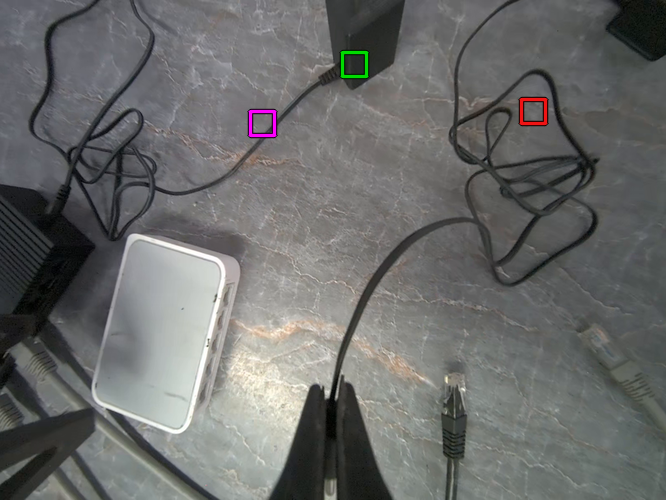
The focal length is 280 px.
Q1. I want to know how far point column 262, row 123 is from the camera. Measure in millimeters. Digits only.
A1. 190

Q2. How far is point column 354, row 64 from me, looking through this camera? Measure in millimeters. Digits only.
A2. 160

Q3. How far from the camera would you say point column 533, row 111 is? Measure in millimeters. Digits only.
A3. 174

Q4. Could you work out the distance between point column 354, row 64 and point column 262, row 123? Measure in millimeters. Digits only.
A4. 71

